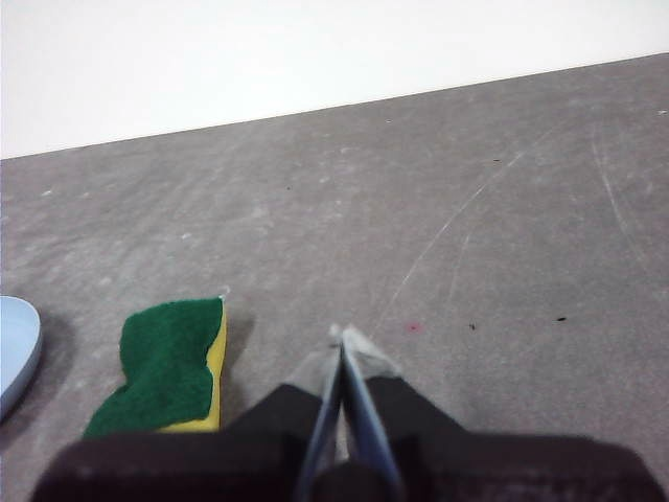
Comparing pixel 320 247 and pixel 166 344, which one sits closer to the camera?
pixel 166 344

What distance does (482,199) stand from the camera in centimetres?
42.9

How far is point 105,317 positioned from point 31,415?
0.094 meters

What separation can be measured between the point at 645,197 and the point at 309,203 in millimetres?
298

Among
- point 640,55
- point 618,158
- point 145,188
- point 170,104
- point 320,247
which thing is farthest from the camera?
point 170,104

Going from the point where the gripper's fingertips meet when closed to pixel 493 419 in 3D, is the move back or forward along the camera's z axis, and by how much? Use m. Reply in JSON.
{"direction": "forward", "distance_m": 0.108}

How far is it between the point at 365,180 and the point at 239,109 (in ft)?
1.188

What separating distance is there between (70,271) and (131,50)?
437mm

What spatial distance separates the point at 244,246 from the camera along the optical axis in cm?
43.7

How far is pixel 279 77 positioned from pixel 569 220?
1.704 ft

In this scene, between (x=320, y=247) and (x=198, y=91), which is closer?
(x=320, y=247)

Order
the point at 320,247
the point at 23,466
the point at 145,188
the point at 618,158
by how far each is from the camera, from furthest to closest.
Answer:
the point at 145,188 → the point at 618,158 → the point at 320,247 → the point at 23,466

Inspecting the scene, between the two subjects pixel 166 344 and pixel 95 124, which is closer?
pixel 166 344

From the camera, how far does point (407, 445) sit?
6.6 centimetres

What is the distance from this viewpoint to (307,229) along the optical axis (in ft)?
1.449

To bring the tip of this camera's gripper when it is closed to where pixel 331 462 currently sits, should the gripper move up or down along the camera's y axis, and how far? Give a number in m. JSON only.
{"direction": "down", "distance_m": 0.024}

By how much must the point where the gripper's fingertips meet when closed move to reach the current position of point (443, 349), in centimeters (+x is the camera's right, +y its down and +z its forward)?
(6.1, 3.5, 15.3)

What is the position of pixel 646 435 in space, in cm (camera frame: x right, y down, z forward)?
(14.2, 8.7, 22.1)

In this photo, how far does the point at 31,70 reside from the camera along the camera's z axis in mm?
763

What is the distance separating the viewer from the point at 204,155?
26.67 inches

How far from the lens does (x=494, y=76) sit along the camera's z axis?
2.340 feet

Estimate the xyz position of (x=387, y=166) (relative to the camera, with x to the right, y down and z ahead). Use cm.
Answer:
(5.0, -9.3, 52.9)

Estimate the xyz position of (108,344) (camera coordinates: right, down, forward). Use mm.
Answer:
(-174, 71, 352)

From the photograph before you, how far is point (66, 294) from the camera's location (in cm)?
42.3

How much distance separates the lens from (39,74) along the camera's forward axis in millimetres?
765

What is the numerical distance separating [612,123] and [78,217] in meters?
0.616

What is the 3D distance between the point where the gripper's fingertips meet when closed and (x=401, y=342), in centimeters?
17.2
